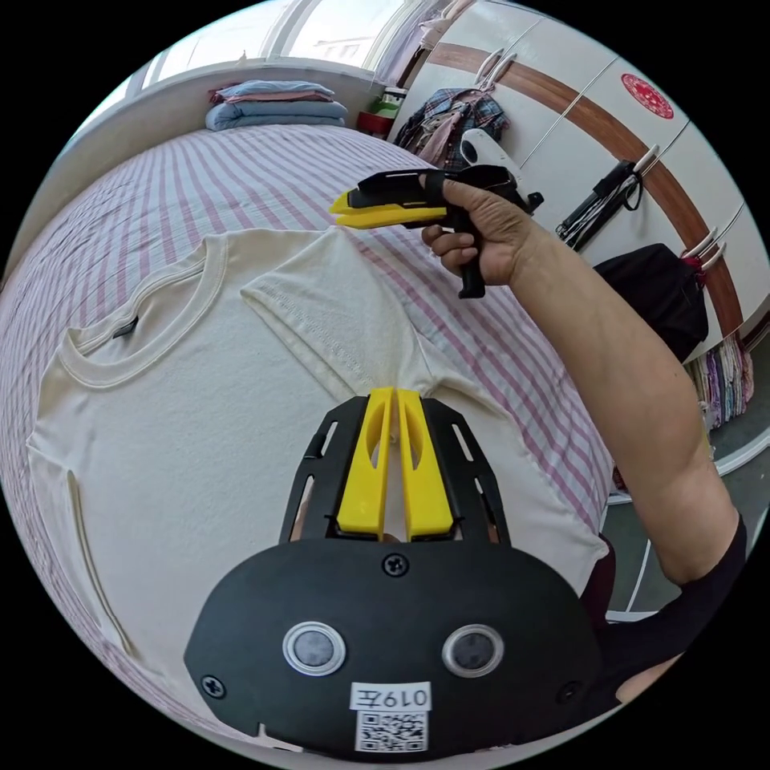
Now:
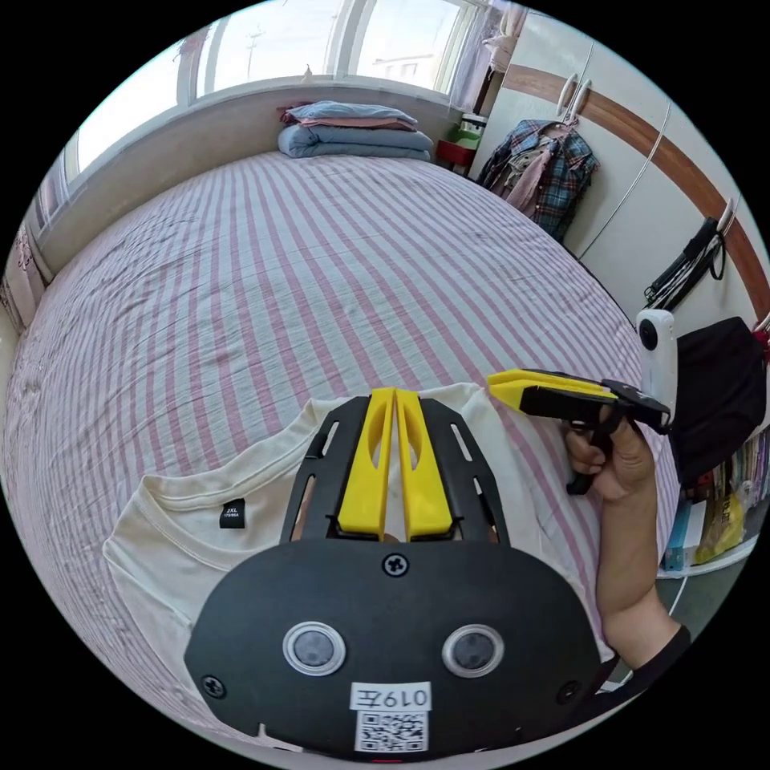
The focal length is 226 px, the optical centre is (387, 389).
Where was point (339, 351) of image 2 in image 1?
[231, 224]
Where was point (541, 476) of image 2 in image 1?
[414, 295]
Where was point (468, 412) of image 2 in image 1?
[328, 239]
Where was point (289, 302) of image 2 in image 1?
[199, 207]
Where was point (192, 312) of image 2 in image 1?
[126, 229]
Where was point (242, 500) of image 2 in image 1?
[136, 317]
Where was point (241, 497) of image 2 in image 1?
[135, 314]
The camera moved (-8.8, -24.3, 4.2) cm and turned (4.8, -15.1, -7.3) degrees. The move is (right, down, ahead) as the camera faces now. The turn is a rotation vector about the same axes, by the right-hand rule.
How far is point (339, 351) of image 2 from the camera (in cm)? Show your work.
Match in image 1: (231, 224)
Lens distortion: too large to triangulate
Depth by eye ≈ 32.4 cm
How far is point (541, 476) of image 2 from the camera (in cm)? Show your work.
Match in image 1: (414, 295)
Lens distortion: too large to triangulate
Depth by eye ≈ 28.7 cm
